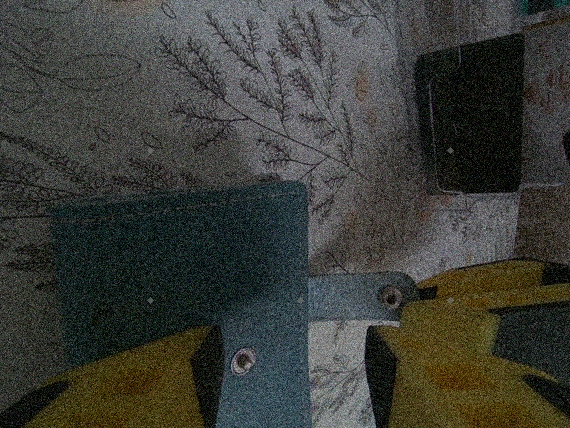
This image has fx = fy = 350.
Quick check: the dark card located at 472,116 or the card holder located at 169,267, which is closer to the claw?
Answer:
The card holder sits closer.
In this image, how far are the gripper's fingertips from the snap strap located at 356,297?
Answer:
Close to 2.3 inches.
